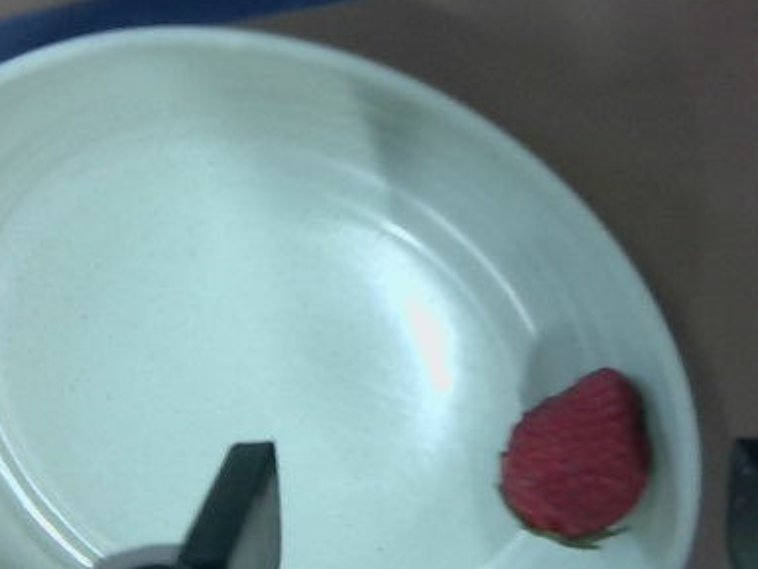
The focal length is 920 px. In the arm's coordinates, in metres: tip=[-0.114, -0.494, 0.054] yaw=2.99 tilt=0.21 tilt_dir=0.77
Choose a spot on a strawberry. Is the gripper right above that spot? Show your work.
Strawberry: pixel (575, 457)
Spot straight below the gripper: (520, 355)
Error right in the picture ≈ 0.013 m
Error up in the picture ≈ -0.016 m
Picture right, in the arm's axes = (cos(yaw), sin(yaw)) = (cos(2.99), sin(2.99)) = (-0.989, 0.151)
Picture up, in the arm's axes = (-sin(yaw), cos(yaw)) = (-0.151, -0.989)
Move = error right × picture right + error up × picture up = 0.013 × (-0.989, 0.151) + (-0.016) × (-0.151, -0.989) = (-0.010, 0.018) m
Goal = tip + move = (-0.114, -0.494) + (-0.010, 0.018) = (-0.124, -0.476) m
Length of the move = √((-0.010)² + 0.018²) = 0.021 m
Lined up (within 0.02 m)? 0.021 ≥ 0.02, so no
